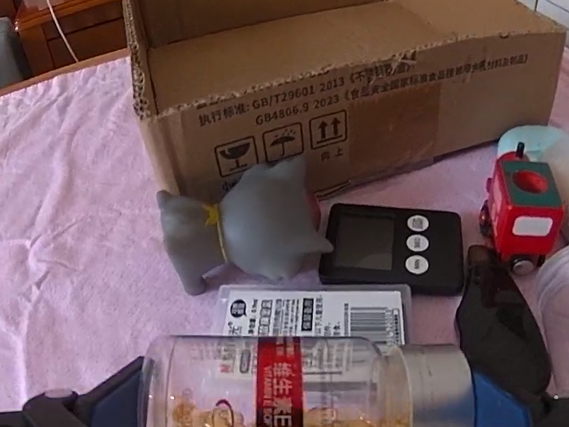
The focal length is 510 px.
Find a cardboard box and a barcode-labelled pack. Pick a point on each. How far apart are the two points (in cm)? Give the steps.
Cardboard box: at (372, 62), depth ≈ 23.8 cm
Barcode-labelled pack: at (372, 313), depth ≈ 21.9 cm
Gap in the image plane ≈ 11.8 cm
Depth gap = 23.8 − 21.9 = 1.9 cm
Straight-line distance = √(gap in the image plane² + depth gap²) = √(11.8² + 1.9²) = 12.0 cm
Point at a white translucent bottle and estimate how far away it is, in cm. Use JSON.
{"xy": [235, 412], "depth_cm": 11.7}
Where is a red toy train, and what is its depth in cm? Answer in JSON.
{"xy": [521, 217], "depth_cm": 21.0}
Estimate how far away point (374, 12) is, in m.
0.445
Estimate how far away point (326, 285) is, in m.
0.232
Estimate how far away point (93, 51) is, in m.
0.866
